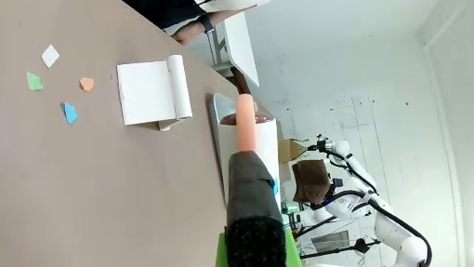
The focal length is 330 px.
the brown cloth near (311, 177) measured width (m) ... 0.117
